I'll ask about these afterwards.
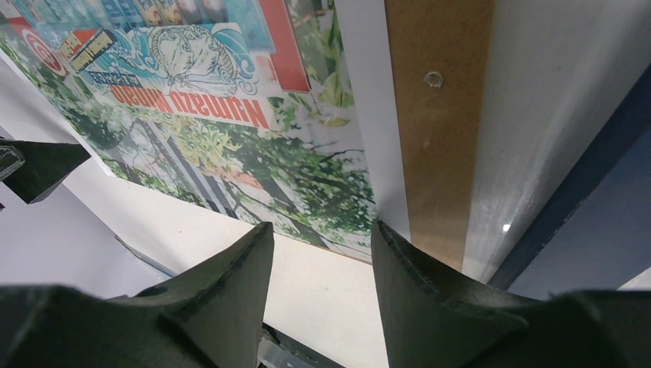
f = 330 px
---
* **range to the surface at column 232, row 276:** 8.3cm
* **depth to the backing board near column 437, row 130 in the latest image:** 9.1cm
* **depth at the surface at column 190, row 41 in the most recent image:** 11.2cm
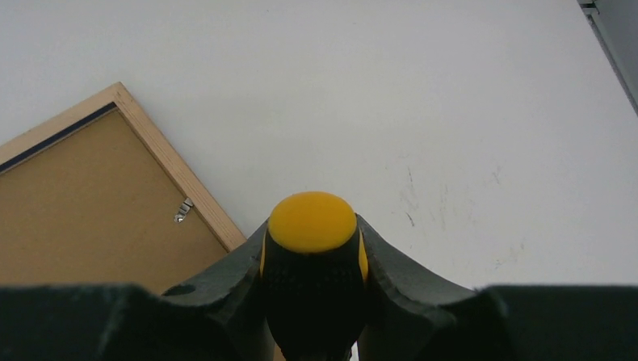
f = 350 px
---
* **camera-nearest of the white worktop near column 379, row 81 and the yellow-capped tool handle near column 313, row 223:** the yellow-capped tool handle
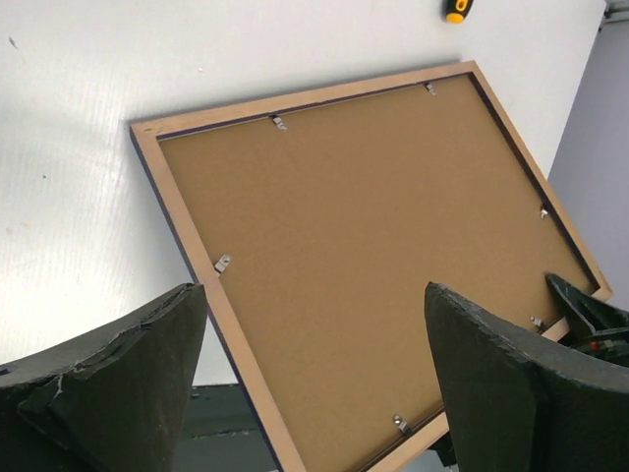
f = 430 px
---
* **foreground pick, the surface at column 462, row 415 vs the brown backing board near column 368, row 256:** the surface at column 462, row 415
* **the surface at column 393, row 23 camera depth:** 48.5cm
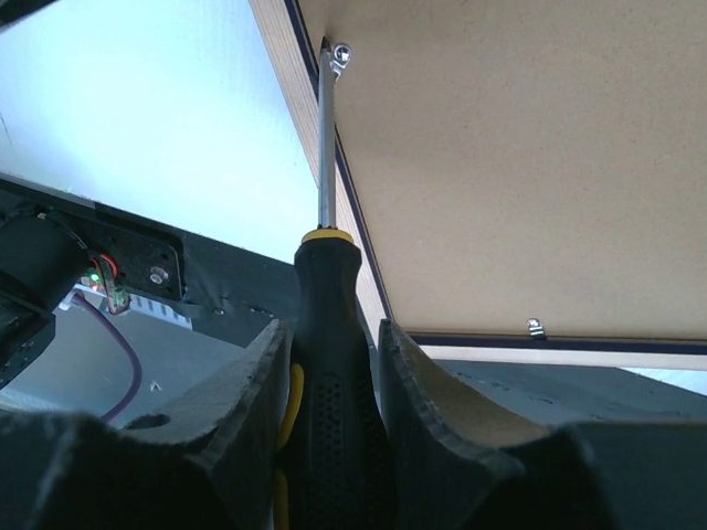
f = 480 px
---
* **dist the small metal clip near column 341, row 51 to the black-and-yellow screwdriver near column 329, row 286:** 12.6cm
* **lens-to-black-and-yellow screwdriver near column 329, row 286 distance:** 12.2cm
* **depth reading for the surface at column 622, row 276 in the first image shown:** 9.6cm
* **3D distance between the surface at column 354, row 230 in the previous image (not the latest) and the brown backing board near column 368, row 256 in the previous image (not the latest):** 2.7cm
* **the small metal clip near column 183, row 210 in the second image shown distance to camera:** 28.6cm
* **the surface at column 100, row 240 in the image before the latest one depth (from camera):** 36.3cm
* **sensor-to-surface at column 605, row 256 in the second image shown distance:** 32.6cm
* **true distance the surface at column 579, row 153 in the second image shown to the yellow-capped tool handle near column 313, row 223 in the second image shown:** 38.3cm
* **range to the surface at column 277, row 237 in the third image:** 35.8cm
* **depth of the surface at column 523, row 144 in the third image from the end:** 35.9cm
